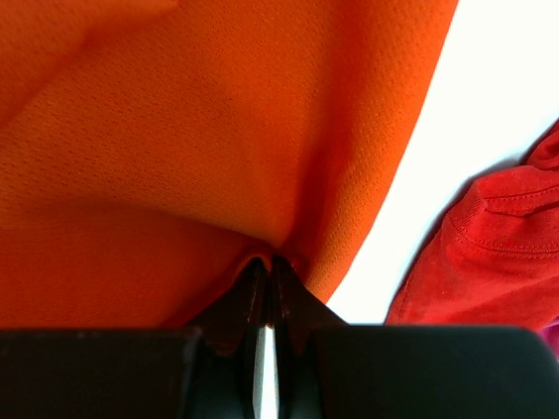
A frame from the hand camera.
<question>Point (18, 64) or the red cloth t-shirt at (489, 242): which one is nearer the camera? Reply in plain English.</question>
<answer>Between the red cloth t-shirt at (489, 242) and point (18, 64), the nearer to the camera turns out to be point (18, 64).</answer>
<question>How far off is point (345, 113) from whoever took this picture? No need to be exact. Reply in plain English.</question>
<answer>In camera coordinates, point (345, 113) has a depth of 4 inches.</answer>
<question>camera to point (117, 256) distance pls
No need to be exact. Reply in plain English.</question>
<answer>From the lens, point (117, 256) is about 5 inches away.</answer>
